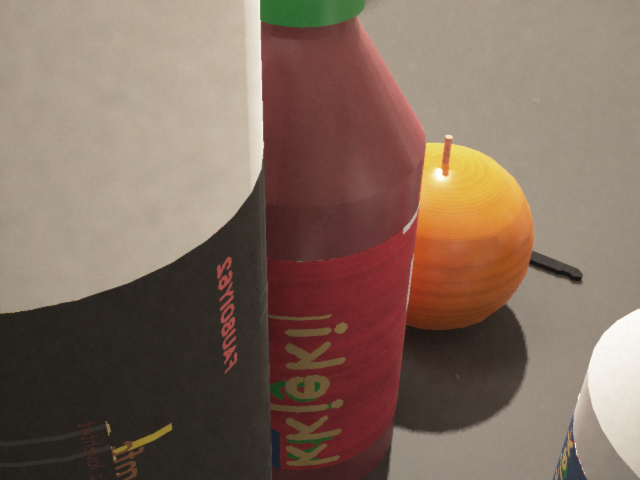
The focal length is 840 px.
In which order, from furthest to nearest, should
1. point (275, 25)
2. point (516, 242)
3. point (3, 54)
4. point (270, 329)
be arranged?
point (516, 242)
point (270, 329)
point (275, 25)
point (3, 54)

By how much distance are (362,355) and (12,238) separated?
0.141 metres

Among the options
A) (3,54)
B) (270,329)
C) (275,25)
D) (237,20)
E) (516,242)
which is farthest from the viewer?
(516,242)

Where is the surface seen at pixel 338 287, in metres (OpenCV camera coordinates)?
(0.005, 0.012, 0.207)

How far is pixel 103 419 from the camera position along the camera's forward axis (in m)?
0.122

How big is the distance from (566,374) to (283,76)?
0.174 metres

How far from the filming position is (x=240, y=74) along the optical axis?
113 millimetres

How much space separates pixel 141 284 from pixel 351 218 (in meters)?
0.090

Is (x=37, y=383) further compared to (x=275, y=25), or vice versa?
(x=275, y=25)

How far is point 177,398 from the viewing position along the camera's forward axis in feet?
0.424

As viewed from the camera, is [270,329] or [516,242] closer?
[270,329]

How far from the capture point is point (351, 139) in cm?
19.1

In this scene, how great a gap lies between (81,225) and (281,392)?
0.136 meters

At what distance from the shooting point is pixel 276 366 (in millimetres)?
223

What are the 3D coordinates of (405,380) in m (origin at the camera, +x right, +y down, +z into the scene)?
(0.031, 0.050, 0.299)

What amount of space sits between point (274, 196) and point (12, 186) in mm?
98

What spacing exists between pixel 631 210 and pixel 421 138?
0.209m

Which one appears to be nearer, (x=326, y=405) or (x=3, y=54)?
(x=3, y=54)

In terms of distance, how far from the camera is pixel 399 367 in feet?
0.838

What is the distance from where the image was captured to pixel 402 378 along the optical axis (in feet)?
0.983

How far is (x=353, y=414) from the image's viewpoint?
0.791 ft

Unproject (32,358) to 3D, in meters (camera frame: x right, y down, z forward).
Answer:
(-0.038, 0.016, 0.111)

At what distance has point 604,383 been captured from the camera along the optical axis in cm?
16.2
